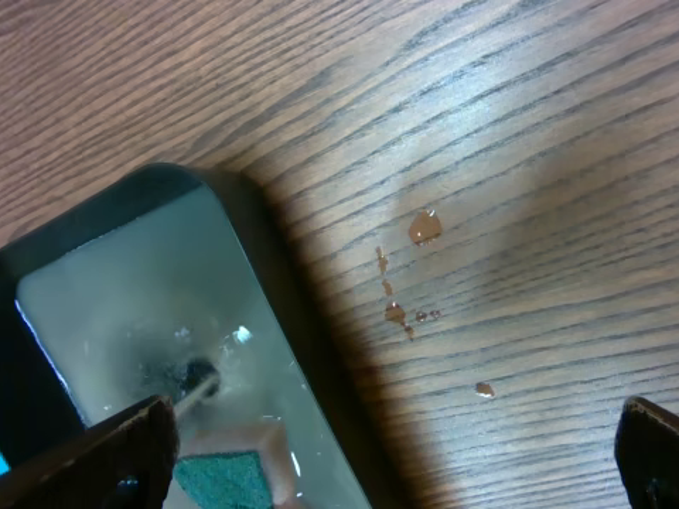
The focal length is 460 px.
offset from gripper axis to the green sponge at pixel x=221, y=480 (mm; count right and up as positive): -84, -119
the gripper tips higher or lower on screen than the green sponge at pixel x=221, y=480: higher
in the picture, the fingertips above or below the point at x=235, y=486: above
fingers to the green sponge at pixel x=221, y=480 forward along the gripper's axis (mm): 82
